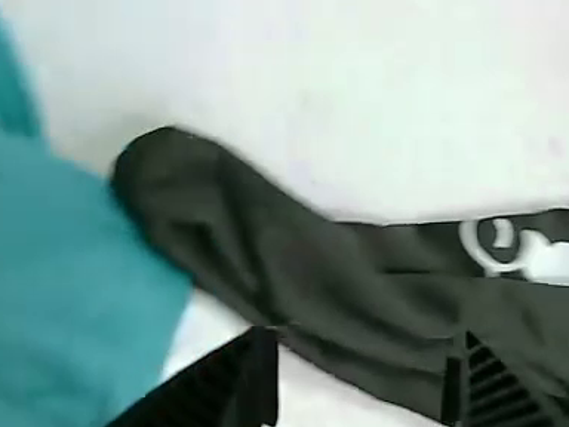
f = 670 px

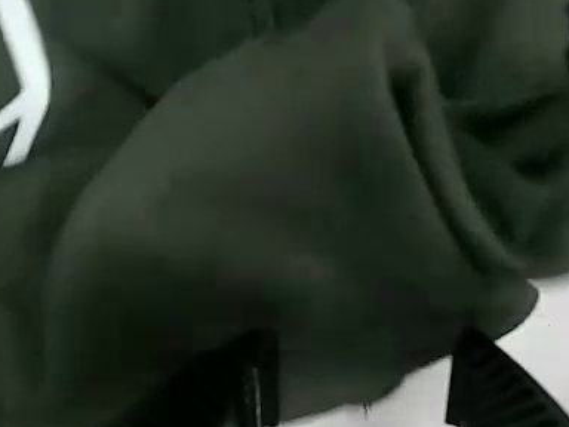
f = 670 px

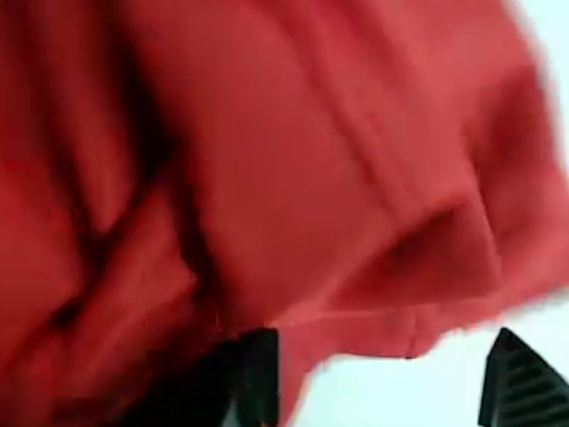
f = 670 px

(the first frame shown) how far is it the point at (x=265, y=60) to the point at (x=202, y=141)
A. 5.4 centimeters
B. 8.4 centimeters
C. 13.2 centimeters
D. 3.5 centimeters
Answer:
A
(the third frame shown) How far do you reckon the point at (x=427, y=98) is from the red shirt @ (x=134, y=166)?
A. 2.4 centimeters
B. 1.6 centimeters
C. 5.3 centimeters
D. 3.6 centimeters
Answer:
C
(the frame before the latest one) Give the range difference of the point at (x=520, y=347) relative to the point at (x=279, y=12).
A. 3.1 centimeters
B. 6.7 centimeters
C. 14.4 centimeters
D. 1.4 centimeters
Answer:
A
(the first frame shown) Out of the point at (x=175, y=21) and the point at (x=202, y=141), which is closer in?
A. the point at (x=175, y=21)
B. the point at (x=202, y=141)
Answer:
B
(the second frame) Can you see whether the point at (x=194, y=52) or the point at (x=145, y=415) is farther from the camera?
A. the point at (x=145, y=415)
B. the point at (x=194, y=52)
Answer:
B
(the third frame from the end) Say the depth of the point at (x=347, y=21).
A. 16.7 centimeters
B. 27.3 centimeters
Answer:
B
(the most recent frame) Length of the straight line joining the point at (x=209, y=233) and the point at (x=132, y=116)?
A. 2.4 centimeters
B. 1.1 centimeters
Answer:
A
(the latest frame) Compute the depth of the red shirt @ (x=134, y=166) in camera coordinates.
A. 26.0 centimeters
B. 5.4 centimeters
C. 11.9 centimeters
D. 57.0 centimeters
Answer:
C
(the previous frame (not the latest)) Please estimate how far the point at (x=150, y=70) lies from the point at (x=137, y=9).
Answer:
1.1 centimeters
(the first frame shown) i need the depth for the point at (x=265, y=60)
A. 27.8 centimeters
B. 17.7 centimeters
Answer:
A
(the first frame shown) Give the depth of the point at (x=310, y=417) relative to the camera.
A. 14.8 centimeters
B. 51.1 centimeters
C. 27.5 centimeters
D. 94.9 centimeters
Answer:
C
